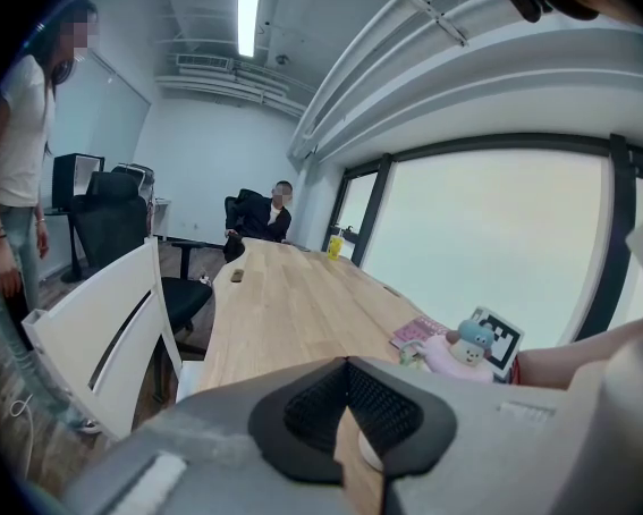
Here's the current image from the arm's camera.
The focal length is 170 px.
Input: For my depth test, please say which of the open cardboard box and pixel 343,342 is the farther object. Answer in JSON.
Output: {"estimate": null}
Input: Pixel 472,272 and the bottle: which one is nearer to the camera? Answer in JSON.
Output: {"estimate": "pixel 472,272"}
